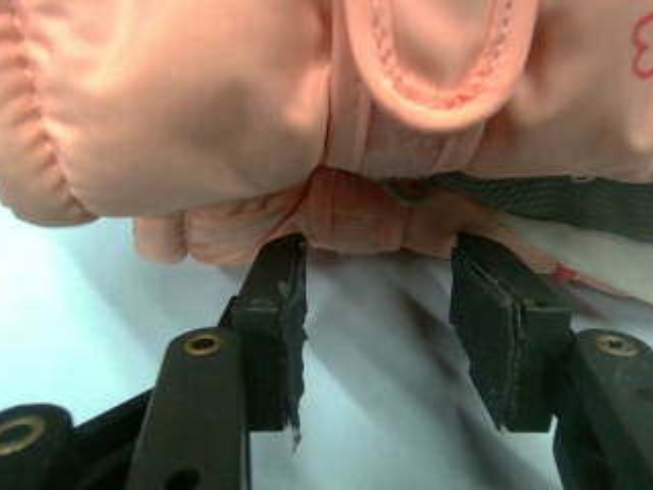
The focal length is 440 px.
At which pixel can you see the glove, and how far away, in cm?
(219, 113), 6.4 cm

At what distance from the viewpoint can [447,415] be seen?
10.7 centimetres

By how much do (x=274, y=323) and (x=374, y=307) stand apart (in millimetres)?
57

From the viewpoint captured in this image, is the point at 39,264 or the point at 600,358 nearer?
the point at 600,358

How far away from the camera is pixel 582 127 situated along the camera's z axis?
0.232 feet

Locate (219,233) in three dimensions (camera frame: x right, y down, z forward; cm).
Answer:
(-2.6, -0.3, 10.9)

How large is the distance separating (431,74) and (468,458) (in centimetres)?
8.7

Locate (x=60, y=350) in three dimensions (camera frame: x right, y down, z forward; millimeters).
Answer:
(-74, 29, 126)

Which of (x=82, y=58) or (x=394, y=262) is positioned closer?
(x=82, y=58)

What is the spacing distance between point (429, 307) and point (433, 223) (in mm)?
32

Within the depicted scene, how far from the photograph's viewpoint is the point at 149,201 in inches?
3.16

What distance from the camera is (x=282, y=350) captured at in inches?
2.80

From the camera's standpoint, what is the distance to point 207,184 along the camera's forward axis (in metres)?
0.08

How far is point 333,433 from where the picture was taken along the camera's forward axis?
0.11 meters

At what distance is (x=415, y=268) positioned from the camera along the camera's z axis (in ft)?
0.42

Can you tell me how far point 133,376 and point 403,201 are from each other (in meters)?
0.09

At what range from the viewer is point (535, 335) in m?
0.07

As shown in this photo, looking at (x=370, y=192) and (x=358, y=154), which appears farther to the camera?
(x=370, y=192)
